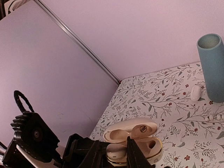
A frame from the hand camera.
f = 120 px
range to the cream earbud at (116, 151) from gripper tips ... 0.3 in
